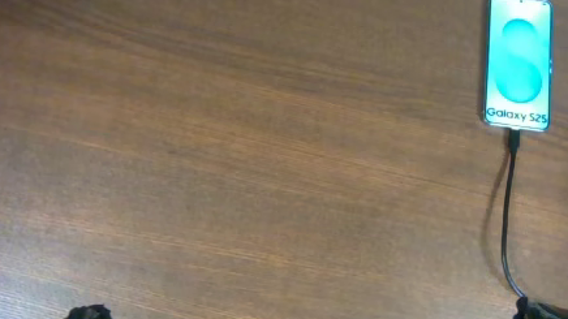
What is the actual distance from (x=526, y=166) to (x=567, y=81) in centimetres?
10.8

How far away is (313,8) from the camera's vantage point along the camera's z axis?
44.1cm

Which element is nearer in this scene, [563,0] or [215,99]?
[215,99]

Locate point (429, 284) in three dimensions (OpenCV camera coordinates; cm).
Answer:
(13.9, 12.0, 39.0)

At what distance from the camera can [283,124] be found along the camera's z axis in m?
0.42

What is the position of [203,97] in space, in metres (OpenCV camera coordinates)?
(-0.076, -0.060, 0.420)

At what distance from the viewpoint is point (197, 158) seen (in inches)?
16.08

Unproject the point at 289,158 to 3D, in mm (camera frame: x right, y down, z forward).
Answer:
(6, -1, 410)

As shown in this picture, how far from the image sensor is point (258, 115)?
0.42m

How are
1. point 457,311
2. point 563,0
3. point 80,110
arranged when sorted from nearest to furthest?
point 457,311 < point 80,110 < point 563,0

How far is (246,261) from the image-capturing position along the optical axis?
0.39 metres

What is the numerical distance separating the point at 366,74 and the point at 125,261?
29.0cm

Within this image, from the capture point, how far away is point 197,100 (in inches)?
16.50

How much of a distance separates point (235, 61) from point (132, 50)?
0.10 meters

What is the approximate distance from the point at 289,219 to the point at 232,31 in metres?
0.20

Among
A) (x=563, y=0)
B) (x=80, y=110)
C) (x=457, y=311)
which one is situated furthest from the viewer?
(x=563, y=0)

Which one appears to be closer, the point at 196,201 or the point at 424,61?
the point at 196,201

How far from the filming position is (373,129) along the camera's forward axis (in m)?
0.42

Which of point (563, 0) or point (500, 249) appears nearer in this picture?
point (500, 249)

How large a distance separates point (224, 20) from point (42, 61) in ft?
0.58

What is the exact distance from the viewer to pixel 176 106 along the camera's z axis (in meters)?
0.42

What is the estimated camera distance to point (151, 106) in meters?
0.42

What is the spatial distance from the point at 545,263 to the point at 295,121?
0.29 metres
